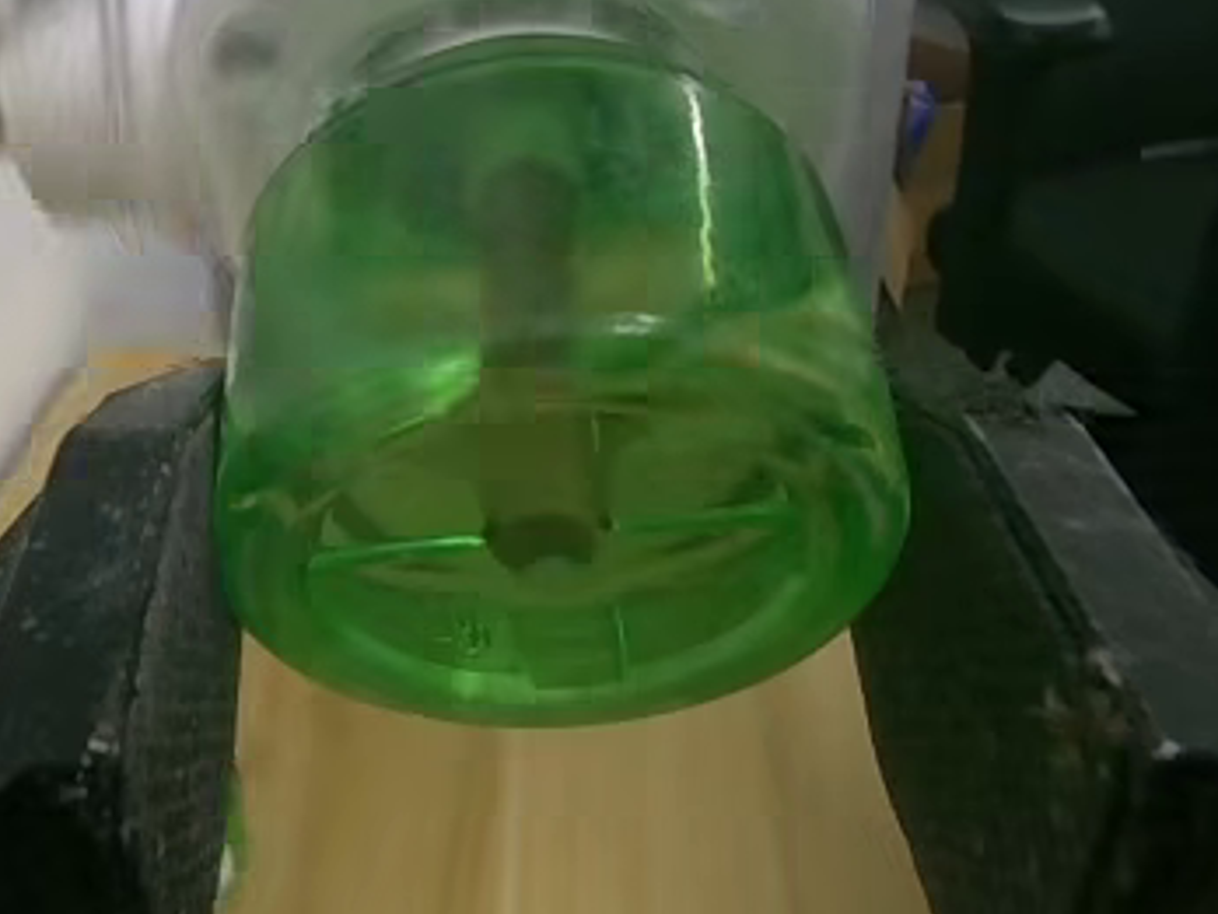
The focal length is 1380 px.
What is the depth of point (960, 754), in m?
0.072
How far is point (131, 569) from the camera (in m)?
0.069
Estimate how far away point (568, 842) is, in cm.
32.8
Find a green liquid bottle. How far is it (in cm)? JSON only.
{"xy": [558, 442], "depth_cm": 7.3}
